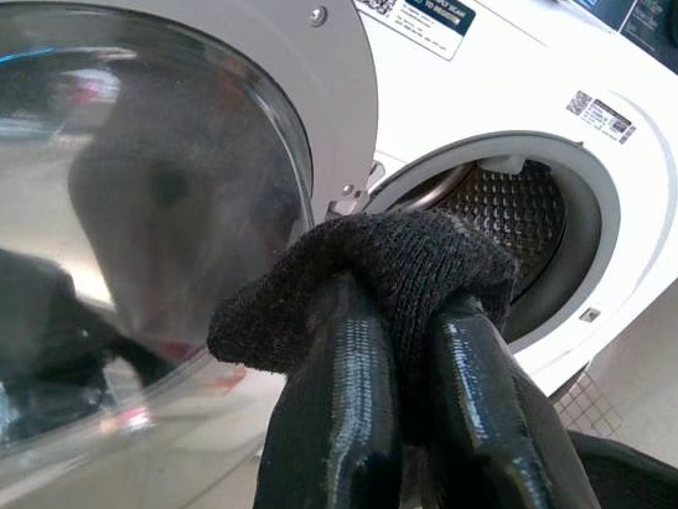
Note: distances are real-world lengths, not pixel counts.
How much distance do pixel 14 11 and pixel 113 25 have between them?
34 mm

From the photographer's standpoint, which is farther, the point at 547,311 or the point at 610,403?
the point at 610,403

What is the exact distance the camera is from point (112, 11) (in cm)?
20.9

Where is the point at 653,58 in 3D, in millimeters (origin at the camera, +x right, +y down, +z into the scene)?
(278, -173, 439)

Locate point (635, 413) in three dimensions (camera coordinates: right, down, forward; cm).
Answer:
(45.3, 24.2, 74.8)

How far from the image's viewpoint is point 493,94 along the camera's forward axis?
425 millimetres

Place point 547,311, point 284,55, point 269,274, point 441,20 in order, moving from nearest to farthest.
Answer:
point 269,274
point 284,55
point 441,20
point 547,311

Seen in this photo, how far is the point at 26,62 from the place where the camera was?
193 millimetres

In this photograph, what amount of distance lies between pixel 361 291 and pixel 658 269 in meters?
0.674

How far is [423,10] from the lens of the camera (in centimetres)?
37.3

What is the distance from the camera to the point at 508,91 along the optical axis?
42.7 centimetres

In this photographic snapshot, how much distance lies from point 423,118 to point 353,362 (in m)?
0.390

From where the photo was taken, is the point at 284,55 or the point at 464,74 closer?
the point at 284,55

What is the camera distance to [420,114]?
423 millimetres

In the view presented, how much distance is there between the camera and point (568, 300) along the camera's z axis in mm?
641

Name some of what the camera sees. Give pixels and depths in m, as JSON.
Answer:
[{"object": "washing machine", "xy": [541, 109], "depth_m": 0.448}]

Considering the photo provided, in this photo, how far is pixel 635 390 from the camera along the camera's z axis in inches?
29.71

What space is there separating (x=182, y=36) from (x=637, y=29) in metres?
0.383
